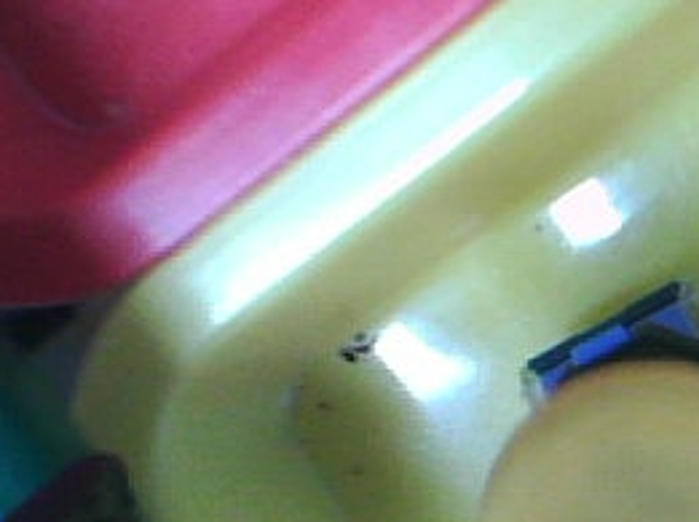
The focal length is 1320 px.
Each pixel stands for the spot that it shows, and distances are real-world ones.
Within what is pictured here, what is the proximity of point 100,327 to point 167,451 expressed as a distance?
0.79 inches

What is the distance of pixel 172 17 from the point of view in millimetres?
218

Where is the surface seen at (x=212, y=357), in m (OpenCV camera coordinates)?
(-0.019, 0.014, 0.195)

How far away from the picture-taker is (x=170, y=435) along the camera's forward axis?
7.76 inches

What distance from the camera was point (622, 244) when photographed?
0.677 ft

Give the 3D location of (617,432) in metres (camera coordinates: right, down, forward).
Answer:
(0.028, 0.018, 0.136)

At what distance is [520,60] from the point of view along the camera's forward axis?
6.96 inches

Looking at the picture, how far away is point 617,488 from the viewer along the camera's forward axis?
0.136 metres

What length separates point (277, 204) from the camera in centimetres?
18.7

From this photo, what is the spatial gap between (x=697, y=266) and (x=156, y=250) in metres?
0.082

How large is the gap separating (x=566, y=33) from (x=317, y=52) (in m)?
0.035

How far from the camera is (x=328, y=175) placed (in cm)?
18.5

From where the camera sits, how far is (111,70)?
0.729 ft

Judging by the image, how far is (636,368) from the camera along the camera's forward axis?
142 millimetres

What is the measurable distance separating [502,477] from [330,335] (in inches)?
2.99

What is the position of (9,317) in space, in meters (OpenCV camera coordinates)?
(-0.044, 0.007, 0.182)
